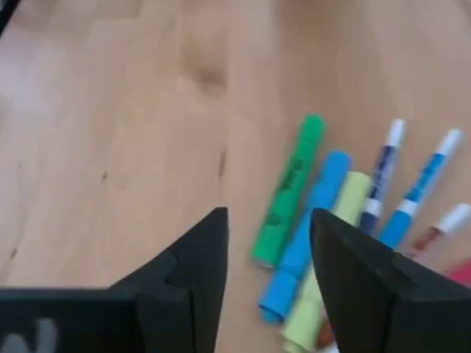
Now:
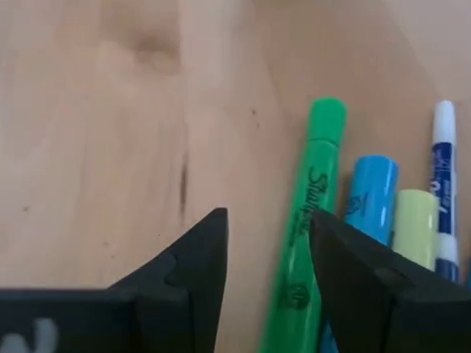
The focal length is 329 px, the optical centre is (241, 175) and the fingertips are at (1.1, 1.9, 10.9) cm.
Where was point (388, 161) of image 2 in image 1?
[345, 155]
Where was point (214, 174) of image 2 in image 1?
[240, 162]
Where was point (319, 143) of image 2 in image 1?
[302, 142]
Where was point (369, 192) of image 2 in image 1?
[329, 174]
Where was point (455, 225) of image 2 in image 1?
[384, 195]
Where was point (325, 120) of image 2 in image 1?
[308, 129]
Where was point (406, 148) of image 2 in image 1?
[364, 147]
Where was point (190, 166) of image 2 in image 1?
[227, 156]
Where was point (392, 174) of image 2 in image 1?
[346, 164]
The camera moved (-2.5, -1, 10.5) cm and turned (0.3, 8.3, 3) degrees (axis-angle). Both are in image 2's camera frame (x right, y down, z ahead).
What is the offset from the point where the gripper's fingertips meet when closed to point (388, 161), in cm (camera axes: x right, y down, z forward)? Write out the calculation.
Same point in image 1: (345, 155)
Lens distortion: small
With the camera's turn undone = (345, 155) rotated by (-0.3, -8.3, -3) degrees = (293, 153)
Shift in x = 293 − 388 = -95 px
Pixels from centre = 293 − 241 = 52 px
Depth = (focal length × move right − pixels from centre × move ahead) ÷ shift = (329 × (-2.5) − 52 × 10.5) ÷ (-95) = (-822.5 − 546) ÷ (-95) = -1368.5 ÷ (-95) = 14.4 cm
Right of the camera = (x − centre x) × depth ÷ focal length = (388 − 241) × 14.4 ÷ 329 = 6.4 cm
Down from the camera = (y − centre y) × depth ÷ focal length = (161 − 175) × 14.4 ÷ 329 = -0.6 cm
Offset = (right, down, depth) − fingertips = (6.4, -0.6, 14.4) − (1.1, 1.9, 10.9) = (5.3, -2.5, 3.5) cm
Between the fingers? no
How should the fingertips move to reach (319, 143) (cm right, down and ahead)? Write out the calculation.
Same point in image 1: (302, 142)
Lens distortion: small
With the camera's turn undone = (302, 142) rotated by (-0.3, -8.3, -3) degrees = (252, 142)
Shift in x = 252 − 319 = -67 px
Pixels from centre = 252 − 241 = 11 px
Depth = (focal length × move right − pixels from centre × move ahead) ÷ shift = (329 × (-2.5) − 11 × 10.5) ÷ (-67) = (-822.5 − 115.5) ÷ (-67) = -938 ÷ (-67) = 14.0 cm
Right of the camera = (x − centre x) × depth ÷ focal length = (319 − 241) × 14.0 ÷ 329 = 3.3 cm
Down from the camera = (y − centre y) × depth ÷ focal length = (143 − 175) × 14.0 ÷ 329 = -1.4 cm
Offset = (right, down, depth) − fingertips = (3.3, -1.4, 14.0) − (1.1, 1.9, 10.9) = (2.2, -3.3, 3.1) cm
Between the fingers? no
